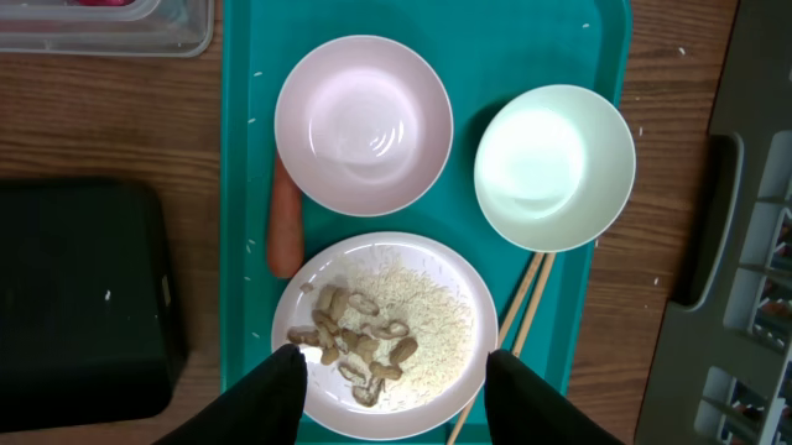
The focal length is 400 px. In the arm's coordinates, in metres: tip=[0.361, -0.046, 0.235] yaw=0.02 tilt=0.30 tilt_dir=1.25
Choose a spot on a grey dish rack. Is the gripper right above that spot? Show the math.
Grey dish rack: pixel (719, 388)
Where the gripper would land: (365, 215)
Offset right in the picture ≈ 0.280 m
Offset up in the picture ≈ -0.134 m
Picture right, in the arm's axes = (cos(yaw), sin(yaw)) = (cos(0.02), sin(0.02)) = (1.000, 0.020)
Picture up, in the arm's axes = (-sin(yaw), cos(yaw)) = (-0.020, 1.000)
Move = offset right * picture right + offset up * picture up = 0.280 * (1.000, 0.020) + (-0.134) * (-0.020, 1.000) = (0.283, -0.128) m
Goal = tip + move = (0.361, -0.046) + (0.283, -0.128) = (0.644, -0.174) m
Length of the move = sqrt(0.283^2 + (-0.128)^2) = 0.311 m
Lined up (within 0.02 m)? 0.311 >= 0.02, so no
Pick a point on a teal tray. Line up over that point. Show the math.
Teal tray: pixel (504, 47)
Where the gripper would land: (365, 215)
Offset right in the picture ≈ 0.108 m
Offset up in the picture ≈ 0.133 m
Picture right, in the arm's axes = (cos(yaw), sin(yaw)) = (cos(0.02), sin(0.02)) = (1.000, 0.020)
Picture up, in the arm's axes = (-sin(yaw), cos(yaw)) = (-0.020, 1.000)
Move = offset right * picture right + offset up * picture up = 0.108 * (1.000, 0.020) + 0.133 * (-0.020, 1.000) = (0.105, 0.135) m
Goal = tip + move = (0.361, -0.046) + (0.105, 0.135) = (0.466, 0.089) m
Length of the move = sqrt(0.105^2 + 0.135^2) = 0.171 m
Already lined up (within 0.02 m)? 0.171 >= 0.02, so no
